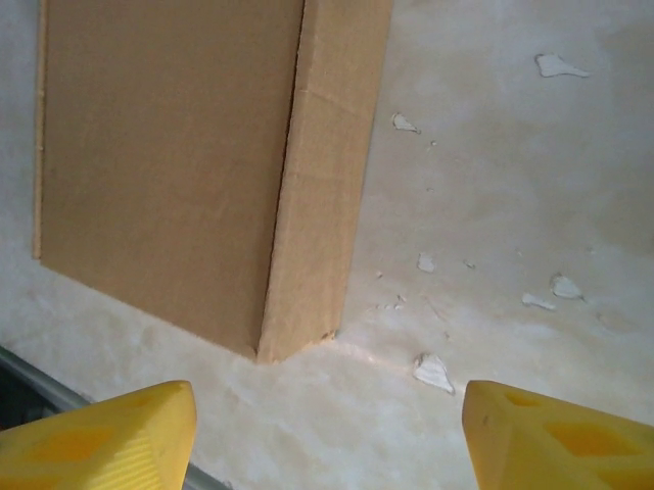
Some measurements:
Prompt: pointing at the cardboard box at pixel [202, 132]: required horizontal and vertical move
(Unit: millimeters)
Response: left by 43 / up by 49

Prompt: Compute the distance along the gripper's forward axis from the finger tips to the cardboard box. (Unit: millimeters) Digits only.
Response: 74

